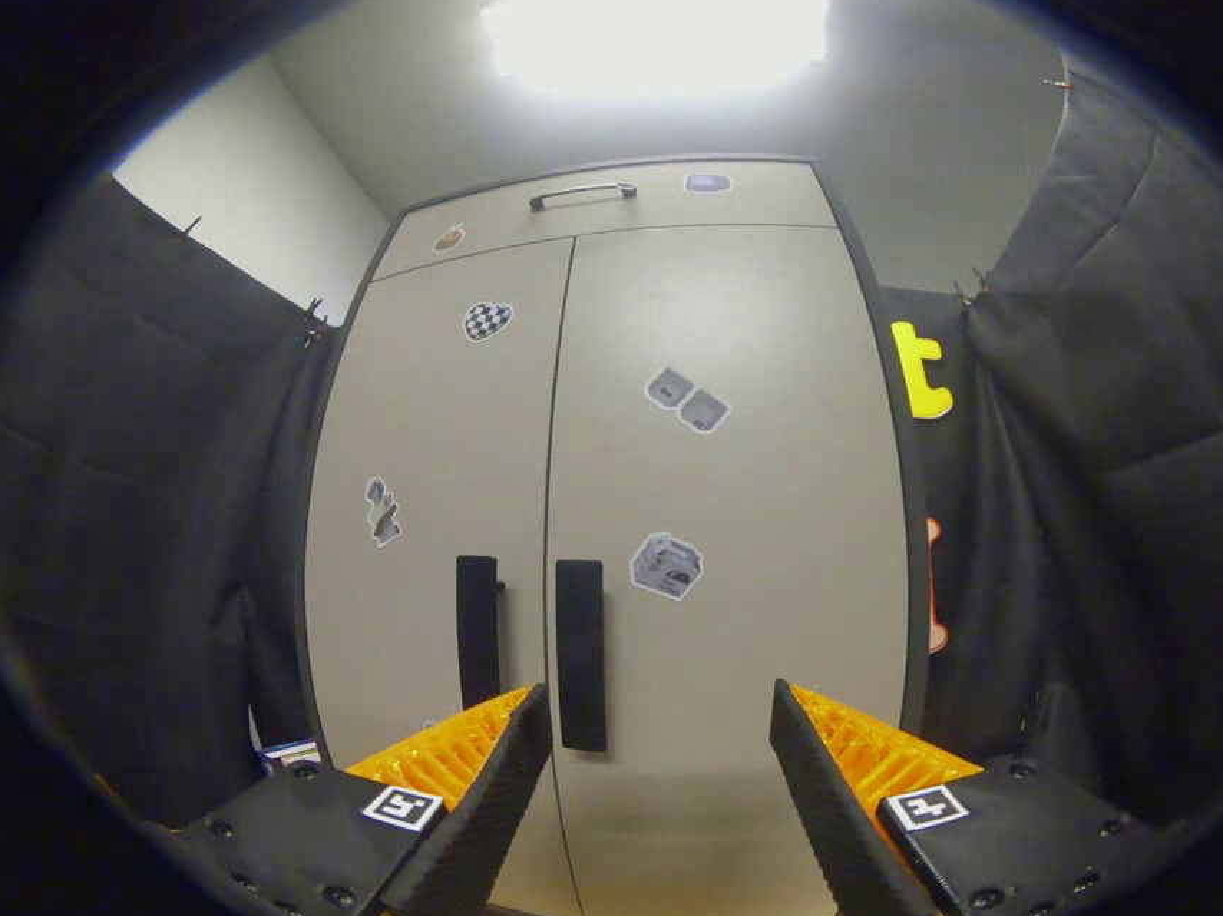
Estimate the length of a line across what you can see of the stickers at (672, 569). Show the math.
Actual span ≈ 4.6 cm
Opposite edges: (635, 552), (697, 581)
Apparent span = √((697 - 635)² + (581 - 552)²) = 68 px
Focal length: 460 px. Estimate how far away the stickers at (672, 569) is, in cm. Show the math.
Distance = focal length × actual span / apparent span = 460 × 4.6 / 68 = 31.1 cm
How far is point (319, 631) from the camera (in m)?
0.32
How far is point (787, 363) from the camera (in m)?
0.32
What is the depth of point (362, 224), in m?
1.43
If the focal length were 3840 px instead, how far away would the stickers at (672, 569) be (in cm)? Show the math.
Distance = focal length × actual span / apparent span = 3840 × 4.6 / 68 = 259.8 cm
